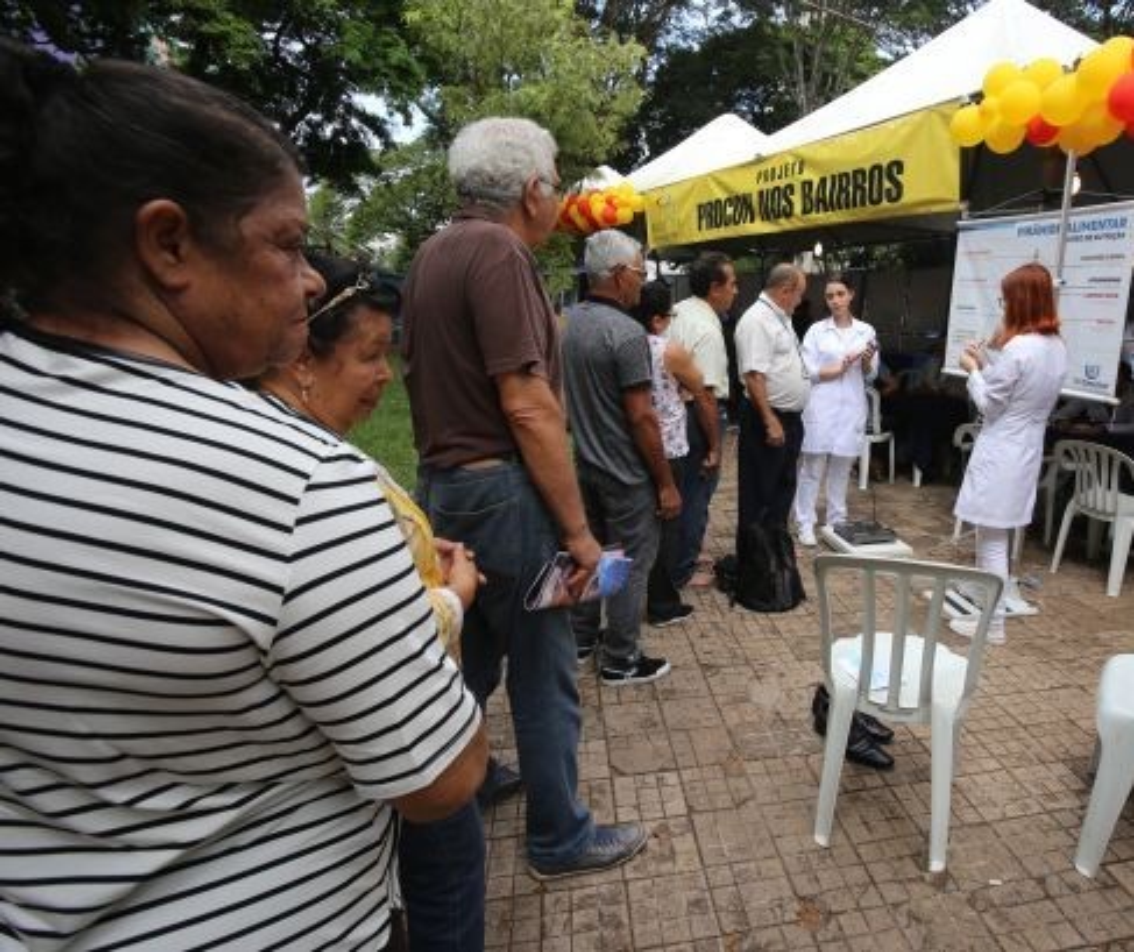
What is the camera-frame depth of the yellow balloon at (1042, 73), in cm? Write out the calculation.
Edges: (1031, 81), (1056, 60)
Real size across the view ≈ 16.8 cm
Apparent size = √((1056 − 1031)² + (81 − 60)²) = 33 px
Focal length ≈ 780 px
Depth = focal length × real size ÷ apparent size = 780 × 16.8 ÷ 33 = 397.1 cm
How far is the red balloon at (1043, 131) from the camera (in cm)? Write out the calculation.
Edges: (1025, 131), (1058, 131)
Real size across the view ≈ 17.0 cm
Apparent size = 1058 − 1025 = 33 px
Depth = focal length × real size ÷ apparent size = 780 × 17.0 ÷ 33 = 401.8 cm
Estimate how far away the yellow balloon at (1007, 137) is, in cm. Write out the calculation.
Edges: (984, 139), (1024, 139)
Real size across the view ≈ 21.3 cm
Apparent size = 1024 − 984 = 40 px
Depth = focal length × real size ÷ apparent size = 780 × 21.3 ÷ 40 = 415.4 cm
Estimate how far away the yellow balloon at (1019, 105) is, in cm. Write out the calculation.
Edges: (1020, 79), (1020, 125)
Real size across the view ≈ 23.7 cm
Apparent size = 125 − 79 = 46 px
Depth = focal length × real size ÷ apparent size = 780 × 23.7 ÷ 46 = 401.9 cm
